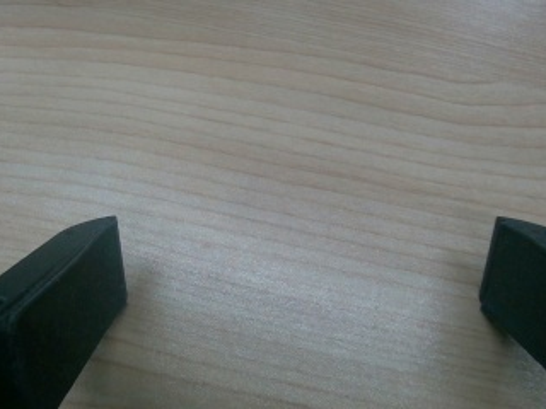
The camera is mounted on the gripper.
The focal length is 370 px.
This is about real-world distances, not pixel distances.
direct distance pixel [113, 302]–pixel [354, 392] ... 5.8 cm
depth separation pixel [345, 302] to pixel [260, 36] ... 4.4 cm
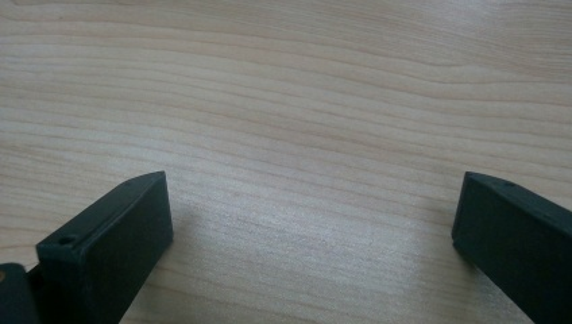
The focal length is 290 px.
direct distance pixel [286, 112]–pixel [207, 150] ... 3.4 cm
depth separation pixel [315, 219] to pixel [54, 57] ... 3.4 cm
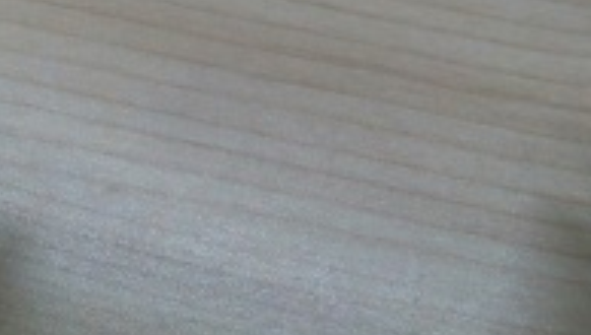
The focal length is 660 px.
direct distance pixel [220, 68]–pixel [1, 333] ... 5.3 cm
